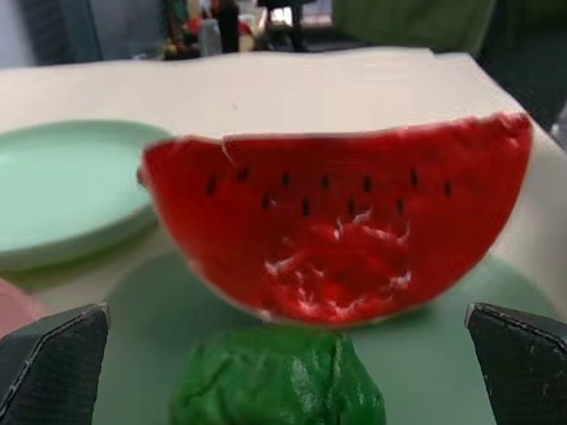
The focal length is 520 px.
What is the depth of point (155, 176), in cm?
19.6
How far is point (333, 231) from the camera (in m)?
0.21
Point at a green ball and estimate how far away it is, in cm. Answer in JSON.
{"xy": [280, 415], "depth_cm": 12.8}
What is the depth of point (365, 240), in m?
0.21
